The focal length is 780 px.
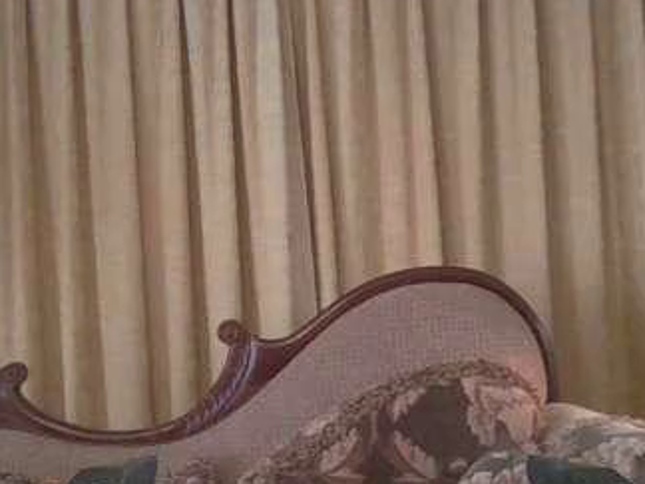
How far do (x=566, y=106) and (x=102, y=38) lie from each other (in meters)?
1.507

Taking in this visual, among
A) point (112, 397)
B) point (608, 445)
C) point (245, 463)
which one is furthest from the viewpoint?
point (112, 397)

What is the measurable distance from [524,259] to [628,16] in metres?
0.862

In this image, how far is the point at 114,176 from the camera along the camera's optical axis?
2.470 m

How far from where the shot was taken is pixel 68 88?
8.171ft

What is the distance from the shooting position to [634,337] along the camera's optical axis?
252.4 centimetres

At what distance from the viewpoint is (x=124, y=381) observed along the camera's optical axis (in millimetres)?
2432

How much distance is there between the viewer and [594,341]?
2526 mm

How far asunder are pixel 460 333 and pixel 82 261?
1.246 metres

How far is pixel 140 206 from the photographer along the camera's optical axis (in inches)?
97.24

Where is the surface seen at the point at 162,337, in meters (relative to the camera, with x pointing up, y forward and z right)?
(-0.305, 2.459, -0.508)

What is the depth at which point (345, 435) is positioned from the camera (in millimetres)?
1670

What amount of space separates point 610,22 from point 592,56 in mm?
130

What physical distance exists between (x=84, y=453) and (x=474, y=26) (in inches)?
70.02

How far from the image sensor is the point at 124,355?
7.989 feet

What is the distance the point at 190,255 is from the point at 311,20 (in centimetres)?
84.9

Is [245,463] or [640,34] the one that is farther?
[640,34]

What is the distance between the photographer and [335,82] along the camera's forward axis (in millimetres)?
2541

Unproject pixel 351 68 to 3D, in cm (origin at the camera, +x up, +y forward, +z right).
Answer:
(55.7, 255.9, 9.3)

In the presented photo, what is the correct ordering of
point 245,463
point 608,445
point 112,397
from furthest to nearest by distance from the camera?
point 112,397 > point 245,463 > point 608,445

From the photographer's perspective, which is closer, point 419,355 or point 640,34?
point 419,355

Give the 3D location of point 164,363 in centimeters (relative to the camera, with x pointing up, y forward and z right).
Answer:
(-38.7, 245.4, -50.2)
